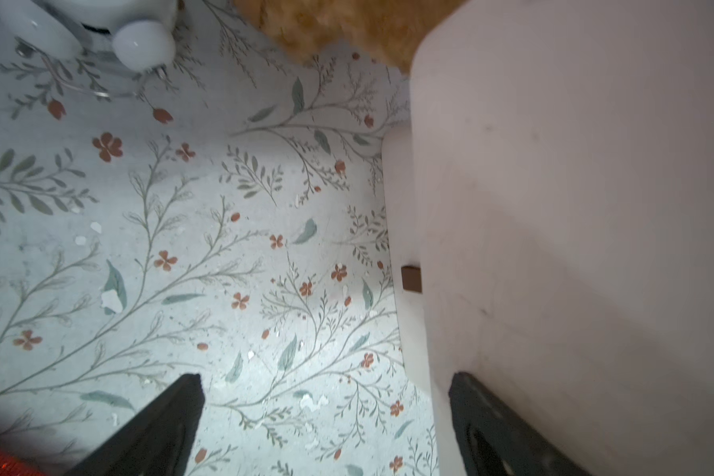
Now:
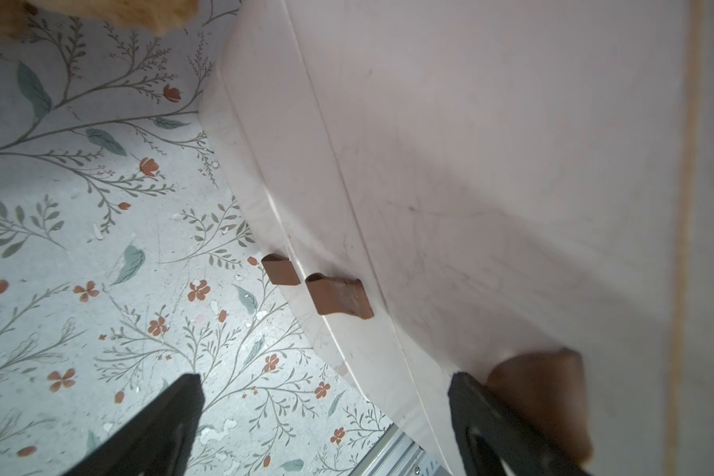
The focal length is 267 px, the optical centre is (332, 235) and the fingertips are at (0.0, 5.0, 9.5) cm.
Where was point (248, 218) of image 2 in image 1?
[388, 228]
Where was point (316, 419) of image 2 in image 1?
[384, 436]
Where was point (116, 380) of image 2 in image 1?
[268, 319]
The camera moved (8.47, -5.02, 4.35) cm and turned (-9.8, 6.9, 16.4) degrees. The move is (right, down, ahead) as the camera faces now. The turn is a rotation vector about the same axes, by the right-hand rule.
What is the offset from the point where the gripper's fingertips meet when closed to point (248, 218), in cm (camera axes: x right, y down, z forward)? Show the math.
Match in image 1: (388, 228)
Lens distortion: small
Without the rotation = (388, 228) rotated by (9.8, -6.9, -16.4) degrees = (346, 172)
Parallax in x = 346 - 248 = 98 px
Pixels from centre = 346 - 332 = 14 px
Depth = (focal length * move right - pixels from centre * move ahead) / parallax = (267 * 8.47 - 14 * 4.35) / 98 = (2261.49 - 60.9) / 98 = 2200.59 / 98 = 22.5 cm
Right of the camera = (x - centre x) * depth / focal length = (248 - 332) * 22.5 / 267 = -7.1 cm
Down from the camera = (y - centre y) * depth / focal length = (218 - 235) * 22.5 / 267 = -1.4 cm
From the fingertips = (right, down, depth) - fingertips = (-7.1, -1.4, 22.5) - (0.0, 5.0, 9.5) = (-7.1, -6.4, 13.0) cm
Between the fingers? no
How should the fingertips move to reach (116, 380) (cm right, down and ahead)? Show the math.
Match in image 1: (268, 319)
Lens distortion: small
Without the rotation = (268, 319) rotated by (9.8, -6.9, -16.4) degrees = (257, 292)
Parallax in x = 257 - 116 = 141 px
Pixels from centre = 257 - 332 = -75 px
Depth = (focal length * move right - pixels from centre * move ahead) / parallax = (267 * 8.47 - (-75) * 4.35) / 141 = (2261.49 - (-326.25)) / 141 = 2587.74 / 141 = 18.4 cm
Right of the camera ≈ -14.9 cm
Down from the camera ≈ 9.4 cm
From the fingertips = (right, down, depth) - fingertips = (-14.9, 9.4, 18.4) - (0.0, 5.0, 9.5) = (-14.9, 4.4, 8.9) cm
Between the fingers? no
